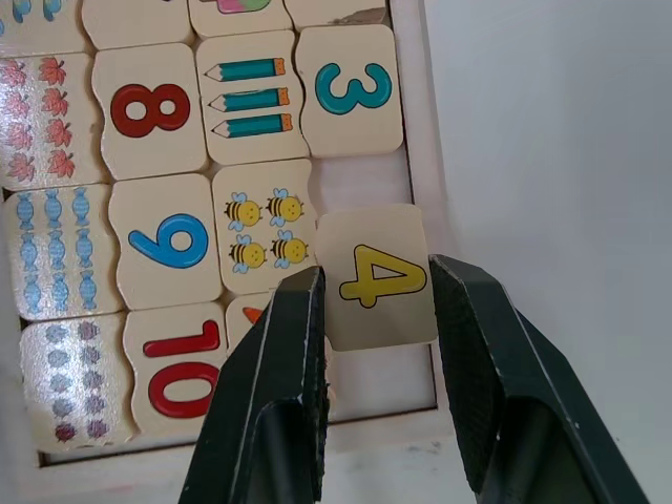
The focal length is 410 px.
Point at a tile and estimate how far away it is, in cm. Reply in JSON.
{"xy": [250, 84], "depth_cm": 11.1}
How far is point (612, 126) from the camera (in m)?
0.119
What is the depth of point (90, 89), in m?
0.110
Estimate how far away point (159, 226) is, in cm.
11.2
